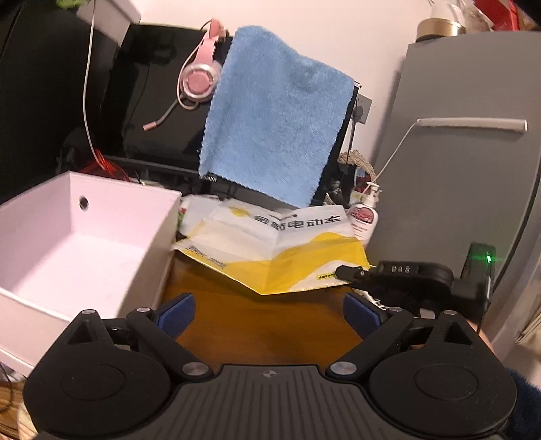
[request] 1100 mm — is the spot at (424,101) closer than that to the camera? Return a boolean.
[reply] True
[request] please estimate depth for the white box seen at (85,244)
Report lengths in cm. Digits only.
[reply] 33.2
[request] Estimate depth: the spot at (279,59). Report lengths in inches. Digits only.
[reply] 17.8
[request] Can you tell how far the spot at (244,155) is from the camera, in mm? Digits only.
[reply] 544
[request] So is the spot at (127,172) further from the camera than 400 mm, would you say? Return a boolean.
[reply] True
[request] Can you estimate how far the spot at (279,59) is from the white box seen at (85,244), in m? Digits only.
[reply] 0.528
